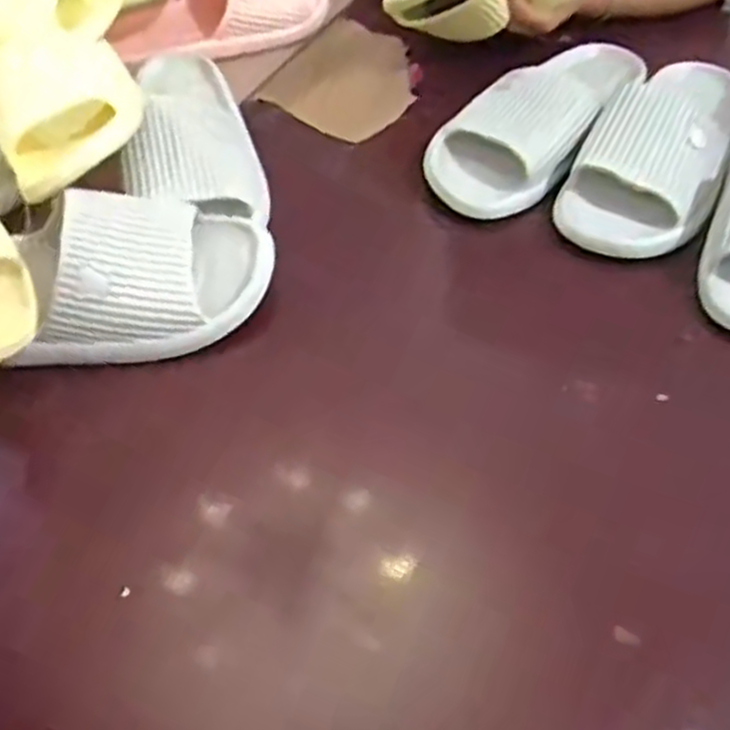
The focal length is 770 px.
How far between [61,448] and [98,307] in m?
0.13

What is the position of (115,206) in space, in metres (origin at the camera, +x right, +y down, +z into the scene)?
(-0.178, -0.113, 0.547)

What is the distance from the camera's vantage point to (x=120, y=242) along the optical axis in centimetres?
53.4

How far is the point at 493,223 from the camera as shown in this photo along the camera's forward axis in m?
0.66

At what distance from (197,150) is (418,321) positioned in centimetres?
22.4

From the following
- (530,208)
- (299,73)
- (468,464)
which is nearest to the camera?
(468,464)

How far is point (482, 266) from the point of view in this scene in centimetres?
63.8

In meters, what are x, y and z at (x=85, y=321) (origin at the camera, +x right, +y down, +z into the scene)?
(-0.191, -0.030, 0.523)

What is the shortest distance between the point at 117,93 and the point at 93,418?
0.25 meters

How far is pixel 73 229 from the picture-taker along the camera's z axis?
1.690 ft

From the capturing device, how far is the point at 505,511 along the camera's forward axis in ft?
1.88

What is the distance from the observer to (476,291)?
629 millimetres

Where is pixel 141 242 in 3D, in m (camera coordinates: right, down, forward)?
(-0.159, -0.087, 0.544)

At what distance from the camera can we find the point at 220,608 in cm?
60.6

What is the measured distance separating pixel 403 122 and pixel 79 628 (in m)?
0.53

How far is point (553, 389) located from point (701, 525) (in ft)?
0.47

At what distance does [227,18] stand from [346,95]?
0.15m

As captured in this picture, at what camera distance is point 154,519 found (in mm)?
610

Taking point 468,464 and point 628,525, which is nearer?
point 628,525

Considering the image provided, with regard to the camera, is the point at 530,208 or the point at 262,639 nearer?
the point at 262,639

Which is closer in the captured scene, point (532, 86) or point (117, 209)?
point (117, 209)

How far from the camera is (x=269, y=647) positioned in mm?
594

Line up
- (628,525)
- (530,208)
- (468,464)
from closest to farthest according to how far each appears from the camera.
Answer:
(628,525) < (468,464) < (530,208)
